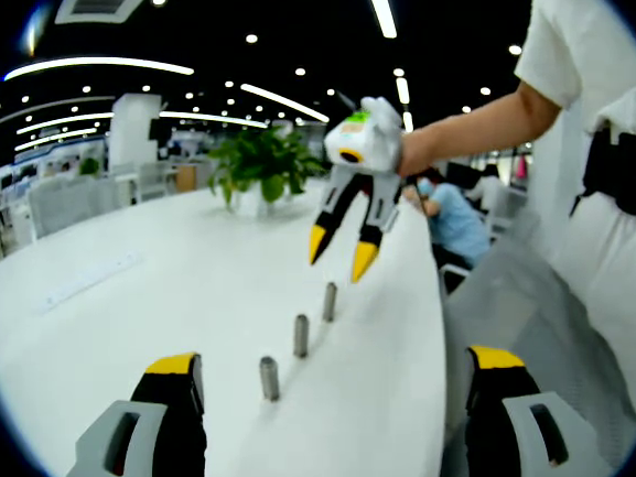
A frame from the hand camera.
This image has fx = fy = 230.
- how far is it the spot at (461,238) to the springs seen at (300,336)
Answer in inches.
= 44.4
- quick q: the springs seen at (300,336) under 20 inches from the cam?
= Yes
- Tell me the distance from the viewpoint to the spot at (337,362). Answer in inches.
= 9.4
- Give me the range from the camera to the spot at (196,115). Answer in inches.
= 192.5
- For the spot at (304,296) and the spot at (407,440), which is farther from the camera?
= spot at (304,296)
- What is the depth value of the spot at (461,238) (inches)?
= 41.5
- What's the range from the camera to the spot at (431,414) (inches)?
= 6.4
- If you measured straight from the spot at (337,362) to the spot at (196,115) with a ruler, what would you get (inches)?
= 258.7
